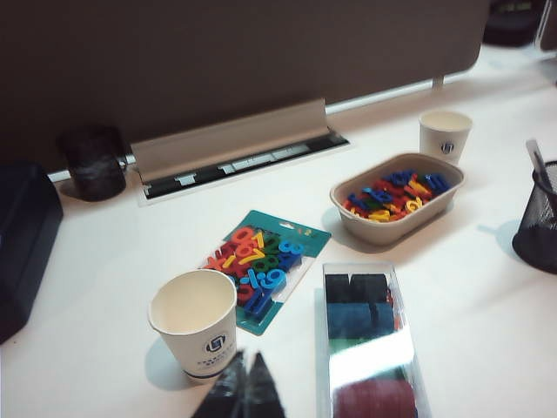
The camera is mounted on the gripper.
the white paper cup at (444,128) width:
6.8 cm
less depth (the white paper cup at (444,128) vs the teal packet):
The teal packet
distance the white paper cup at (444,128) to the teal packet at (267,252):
34.4 cm
